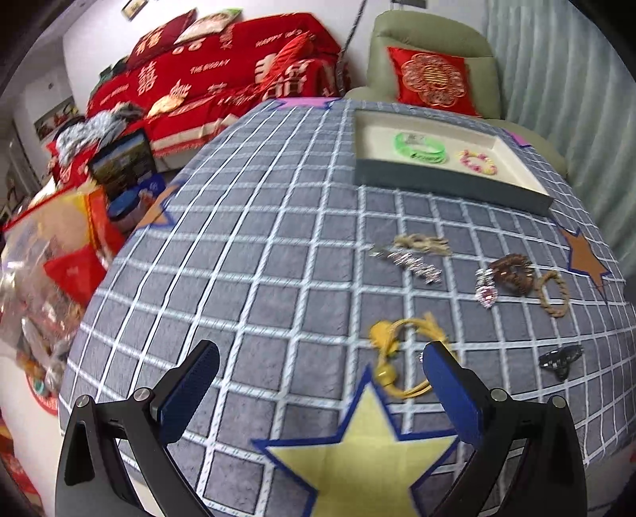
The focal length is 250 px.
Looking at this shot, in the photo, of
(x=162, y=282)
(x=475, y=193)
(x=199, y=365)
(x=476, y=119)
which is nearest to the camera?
(x=199, y=365)

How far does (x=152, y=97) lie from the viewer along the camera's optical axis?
119.6 cm

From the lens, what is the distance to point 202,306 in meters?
0.18

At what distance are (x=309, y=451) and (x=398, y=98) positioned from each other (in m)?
1.26

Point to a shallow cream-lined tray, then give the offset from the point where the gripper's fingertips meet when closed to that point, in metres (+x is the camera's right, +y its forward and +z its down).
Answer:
(448, 187), offset (0.147, 0.112, -0.132)

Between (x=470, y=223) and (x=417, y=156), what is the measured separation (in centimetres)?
13.1

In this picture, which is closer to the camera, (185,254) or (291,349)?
(291,349)

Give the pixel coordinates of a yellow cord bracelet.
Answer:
(401,353)

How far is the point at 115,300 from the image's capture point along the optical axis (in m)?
0.18

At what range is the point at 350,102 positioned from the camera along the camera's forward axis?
498mm

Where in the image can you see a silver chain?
(413, 261)

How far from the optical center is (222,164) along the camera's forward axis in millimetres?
315

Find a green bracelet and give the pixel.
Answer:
[421, 146]

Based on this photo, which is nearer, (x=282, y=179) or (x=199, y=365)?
(x=199, y=365)

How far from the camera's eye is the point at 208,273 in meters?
0.20

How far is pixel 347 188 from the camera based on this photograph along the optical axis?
0.26 meters

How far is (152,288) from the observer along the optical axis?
18.8 centimetres

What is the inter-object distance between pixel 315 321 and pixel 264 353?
0.04 m

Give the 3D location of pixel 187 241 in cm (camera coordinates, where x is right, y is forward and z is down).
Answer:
(-13.6, 22.2, -3.2)

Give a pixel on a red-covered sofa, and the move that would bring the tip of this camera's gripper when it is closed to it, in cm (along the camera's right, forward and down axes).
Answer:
(222,79), offset (-65.1, 102.9, -131.4)

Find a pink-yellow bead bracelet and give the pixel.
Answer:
(477, 162)

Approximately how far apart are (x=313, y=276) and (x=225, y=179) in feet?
0.65

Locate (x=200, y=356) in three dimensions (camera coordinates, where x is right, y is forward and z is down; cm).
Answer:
(-5.0, 8.9, 3.5)
